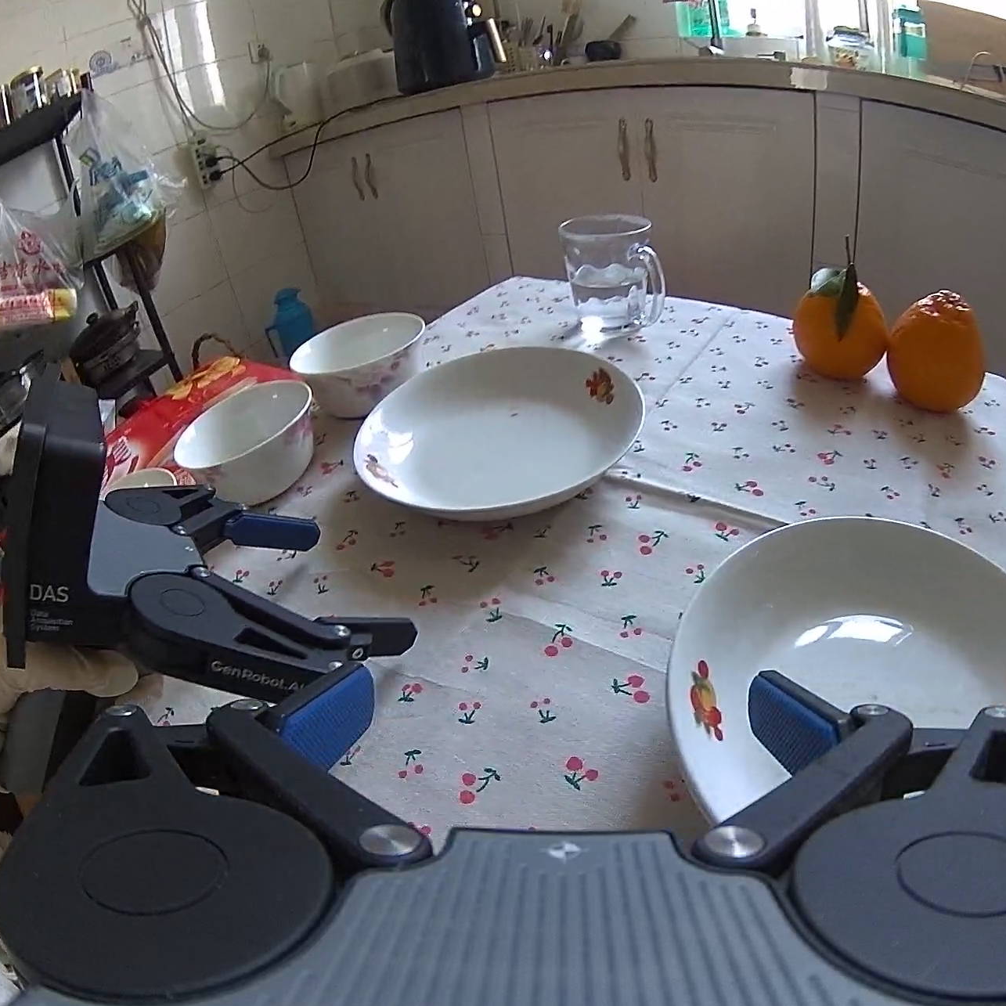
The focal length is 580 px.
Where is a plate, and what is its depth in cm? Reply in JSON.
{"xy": [506, 432], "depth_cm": 39.1}
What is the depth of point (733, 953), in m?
0.038
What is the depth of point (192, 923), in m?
0.037
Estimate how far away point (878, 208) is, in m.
0.840
